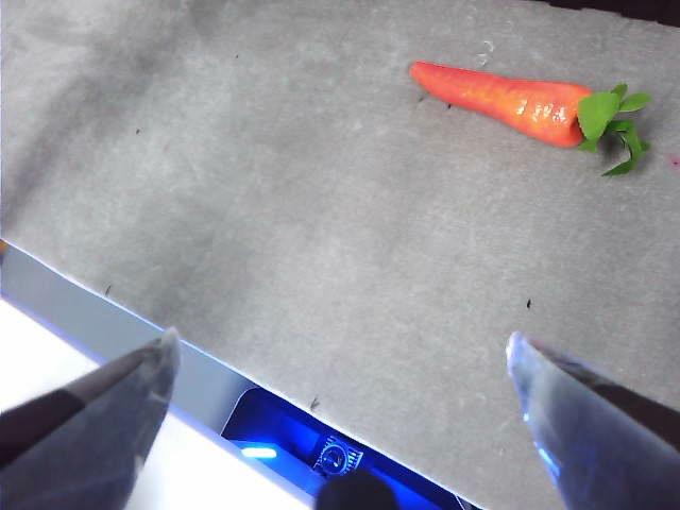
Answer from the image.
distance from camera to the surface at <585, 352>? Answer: Roughly 29.8 centimeters.
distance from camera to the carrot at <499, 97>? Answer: Roughly 33.4 centimeters.
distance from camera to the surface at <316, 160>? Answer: Roughly 39.8 centimeters.
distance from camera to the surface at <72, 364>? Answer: Roughly 41.9 centimeters.
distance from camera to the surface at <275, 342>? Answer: Roughly 36.3 centimeters.
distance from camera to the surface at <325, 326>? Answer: Roughly 35.5 centimeters.
